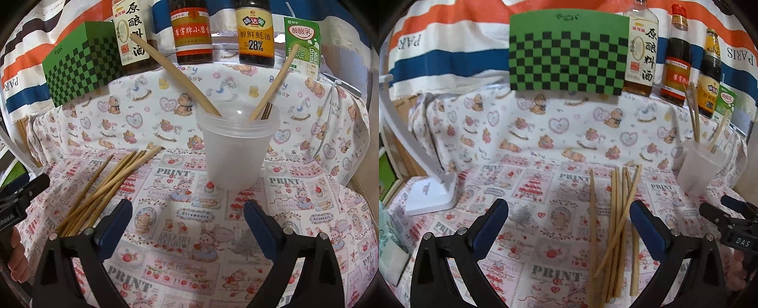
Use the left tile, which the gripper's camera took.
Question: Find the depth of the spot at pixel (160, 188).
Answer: 198mm

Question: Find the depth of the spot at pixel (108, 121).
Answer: 251mm

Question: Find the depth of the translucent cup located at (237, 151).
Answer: 136mm

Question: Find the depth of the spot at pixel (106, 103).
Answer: 222mm

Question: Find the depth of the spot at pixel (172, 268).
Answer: 112mm

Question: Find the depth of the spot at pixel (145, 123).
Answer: 242mm

